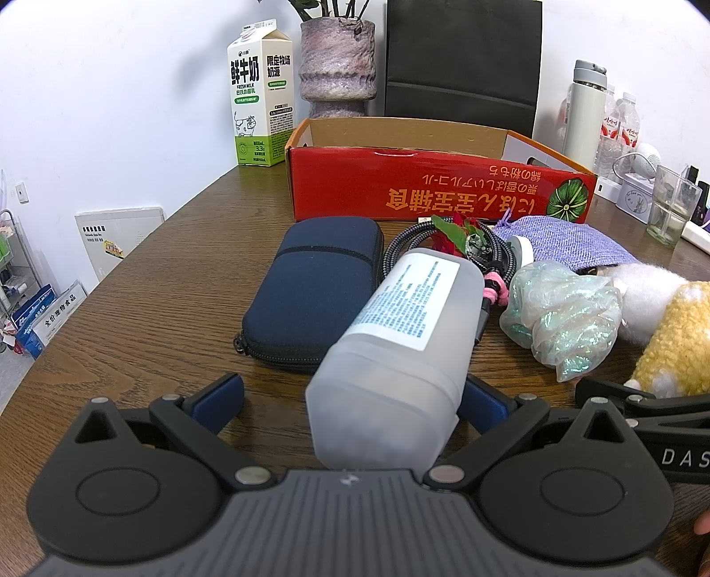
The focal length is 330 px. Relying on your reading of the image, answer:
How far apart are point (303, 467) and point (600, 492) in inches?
4.34

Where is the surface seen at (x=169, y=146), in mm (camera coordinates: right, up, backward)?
(-437, 360, -648)

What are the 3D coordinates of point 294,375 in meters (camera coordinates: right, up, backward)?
(-0.029, -0.039, -0.161)

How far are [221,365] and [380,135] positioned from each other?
1.338ft

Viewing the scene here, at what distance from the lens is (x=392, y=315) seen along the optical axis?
9.9 cm

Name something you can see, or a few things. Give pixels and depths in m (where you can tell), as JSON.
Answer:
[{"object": "braided cable", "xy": [400, 249]}, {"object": "frosted white bottle", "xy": [400, 342], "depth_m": 0.090}, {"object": "vase", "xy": [337, 62], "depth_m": 0.415}, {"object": "milk carton", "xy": [260, 98], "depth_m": 0.390}, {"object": "black chair", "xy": [462, 62], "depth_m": 0.402}, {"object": "navy zip case", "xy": [315, 293], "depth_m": 0.164}]

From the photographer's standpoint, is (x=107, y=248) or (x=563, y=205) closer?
(x=563, y=205)

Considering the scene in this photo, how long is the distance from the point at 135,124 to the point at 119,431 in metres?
0.862

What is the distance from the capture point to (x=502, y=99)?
0.421 meters

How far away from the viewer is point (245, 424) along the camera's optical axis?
13.7cm

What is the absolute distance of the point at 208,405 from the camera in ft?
0.339

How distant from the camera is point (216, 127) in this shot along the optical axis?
0.615 metres

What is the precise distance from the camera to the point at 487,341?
0.179m

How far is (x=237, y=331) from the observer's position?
0.186 meters

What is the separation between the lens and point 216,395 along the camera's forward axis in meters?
0.110

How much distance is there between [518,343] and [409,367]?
114 mm

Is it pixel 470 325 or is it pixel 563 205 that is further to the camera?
pixel 563 205

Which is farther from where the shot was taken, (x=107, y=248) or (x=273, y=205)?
(x=107, y=248)
